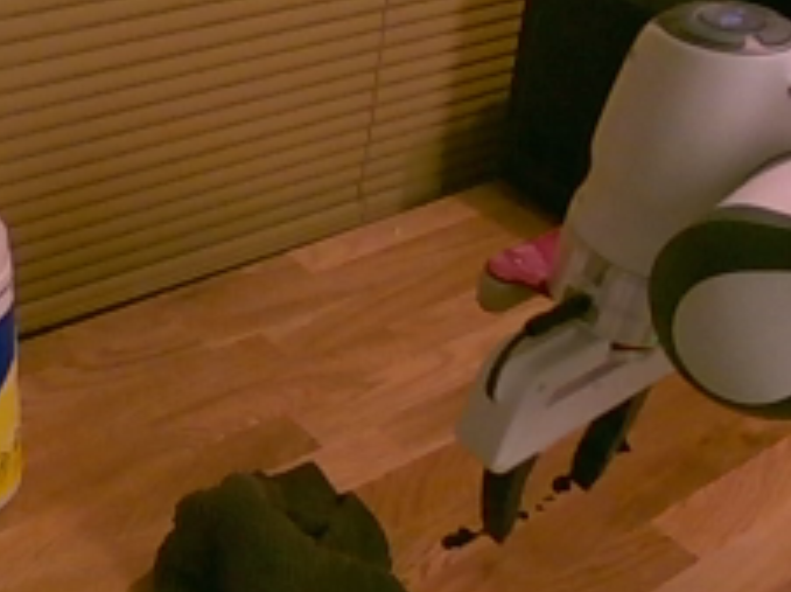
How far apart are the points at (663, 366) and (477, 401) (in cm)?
14.2
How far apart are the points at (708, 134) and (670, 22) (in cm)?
6.0
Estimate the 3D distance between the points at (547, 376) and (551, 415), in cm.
4.0
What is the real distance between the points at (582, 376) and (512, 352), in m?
0.065
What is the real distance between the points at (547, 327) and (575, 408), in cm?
7.3
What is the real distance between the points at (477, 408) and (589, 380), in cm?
6.9
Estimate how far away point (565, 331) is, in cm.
75.1
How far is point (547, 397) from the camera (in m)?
0.750
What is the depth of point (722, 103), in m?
0.660
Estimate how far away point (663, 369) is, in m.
0.840
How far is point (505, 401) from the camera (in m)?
0.747
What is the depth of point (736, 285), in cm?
59.8
